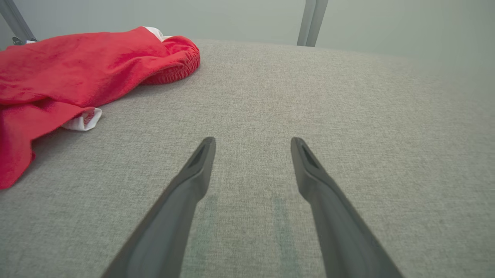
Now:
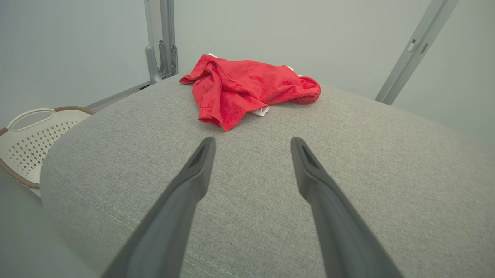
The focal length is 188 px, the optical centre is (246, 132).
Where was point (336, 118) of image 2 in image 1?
[224, 90]
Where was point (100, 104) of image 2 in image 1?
out of view
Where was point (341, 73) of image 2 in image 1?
[253, 20]
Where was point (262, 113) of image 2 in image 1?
[87, 125]
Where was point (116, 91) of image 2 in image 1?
out of view
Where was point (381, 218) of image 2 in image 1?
[290, 269]
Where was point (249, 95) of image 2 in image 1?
[53, 100]
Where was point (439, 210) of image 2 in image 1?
[382, 202]
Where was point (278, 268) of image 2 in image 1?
out of view
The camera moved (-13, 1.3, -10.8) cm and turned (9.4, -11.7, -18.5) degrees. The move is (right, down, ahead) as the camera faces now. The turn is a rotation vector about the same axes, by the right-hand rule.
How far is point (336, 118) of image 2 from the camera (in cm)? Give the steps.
In image 1: (224, 90)
Lens distortion: small
Corrected for the turn = (224, 90) rotated by (-9.4, 11.7, 18.5) degrees = (271, 122)
Parallax in x = 271 - 336 = -65 px
Pixels from centre = 271 - 246 = 25 px
Depth = (focal length * move right - pixels from centre * move ahead) / parallax = (188 * (-13) - 25 * (-10.8)) / (-65) = (-2444 - (-270)) / (-65) = -2174 / (-65) = 33.4 cm
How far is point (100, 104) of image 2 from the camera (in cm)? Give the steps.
In image 1: out of view, so can't triangulate
Depth ~ 76.8 cm
